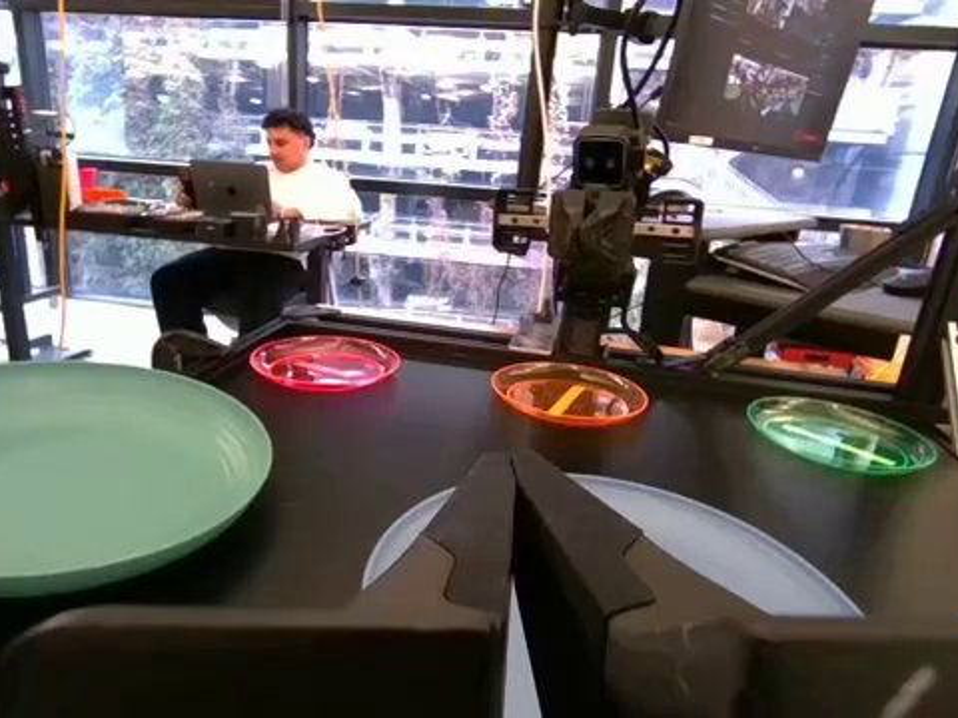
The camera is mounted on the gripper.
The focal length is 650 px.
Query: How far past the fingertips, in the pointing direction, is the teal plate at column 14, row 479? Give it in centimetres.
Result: To be level with the teal plate at column 14, row 479, the gripper must still advance 26.6 centimetres.
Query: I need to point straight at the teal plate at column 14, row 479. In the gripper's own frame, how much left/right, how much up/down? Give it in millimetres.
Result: The sideways and vertical offset from the gripper's axis to the teal plate at column 14, row 479 is 289 millimetres left and 155 millimetres down.
